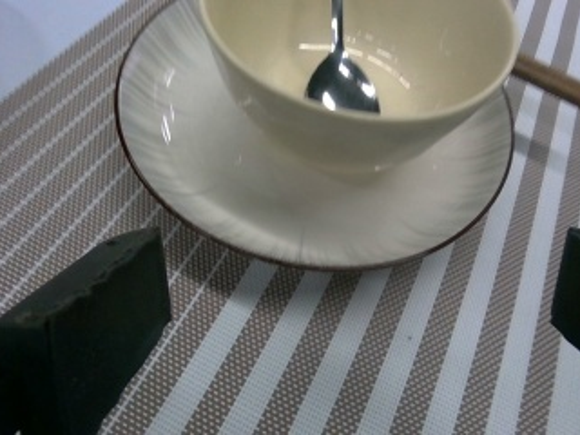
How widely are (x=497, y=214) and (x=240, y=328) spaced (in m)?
0.136

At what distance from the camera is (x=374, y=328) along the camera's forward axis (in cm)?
16.2

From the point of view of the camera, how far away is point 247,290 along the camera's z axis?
0.168 m

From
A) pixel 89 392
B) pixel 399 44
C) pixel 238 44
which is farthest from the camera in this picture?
pixel 399 44

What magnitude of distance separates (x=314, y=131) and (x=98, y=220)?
0.106 metres

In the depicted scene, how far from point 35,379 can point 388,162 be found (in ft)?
0.440

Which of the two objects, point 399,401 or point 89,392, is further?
point 399,401

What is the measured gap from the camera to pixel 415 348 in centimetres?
15.9

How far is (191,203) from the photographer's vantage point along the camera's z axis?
165 mm

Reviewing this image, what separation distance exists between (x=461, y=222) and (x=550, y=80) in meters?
0.092

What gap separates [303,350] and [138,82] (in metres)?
0.138

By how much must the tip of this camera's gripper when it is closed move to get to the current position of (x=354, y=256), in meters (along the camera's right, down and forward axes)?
(0.008, 0.009, 0.046)

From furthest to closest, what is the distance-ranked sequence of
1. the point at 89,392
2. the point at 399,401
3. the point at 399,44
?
the point at 399,44
the point at 399,401
the point at 89,392

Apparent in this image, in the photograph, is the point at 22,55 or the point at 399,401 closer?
the point at 399,401

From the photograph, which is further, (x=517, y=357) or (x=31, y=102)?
(x=31, y=102)

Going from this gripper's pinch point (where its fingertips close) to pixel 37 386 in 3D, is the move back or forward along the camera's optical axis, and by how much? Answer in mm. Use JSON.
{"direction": "back", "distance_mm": 55}

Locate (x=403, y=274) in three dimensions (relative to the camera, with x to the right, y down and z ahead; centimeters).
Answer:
(5.1, 2.6, 17.3)

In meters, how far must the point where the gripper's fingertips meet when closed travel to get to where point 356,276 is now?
0.065

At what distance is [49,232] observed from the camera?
176 millimetres

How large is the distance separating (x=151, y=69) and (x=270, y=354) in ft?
0.461

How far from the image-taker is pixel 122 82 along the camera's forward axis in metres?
0.173

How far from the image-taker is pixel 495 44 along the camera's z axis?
0.161 m

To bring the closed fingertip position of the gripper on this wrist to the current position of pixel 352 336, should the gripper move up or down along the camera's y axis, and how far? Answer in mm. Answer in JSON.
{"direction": "down", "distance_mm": 43}

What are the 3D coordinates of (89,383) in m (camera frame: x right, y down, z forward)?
(-0.031, 0.026, 0.063)

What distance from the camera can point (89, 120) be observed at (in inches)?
8.05

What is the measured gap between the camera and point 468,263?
0.177m

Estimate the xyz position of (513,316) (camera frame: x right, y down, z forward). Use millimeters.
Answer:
(100, 44, 167)
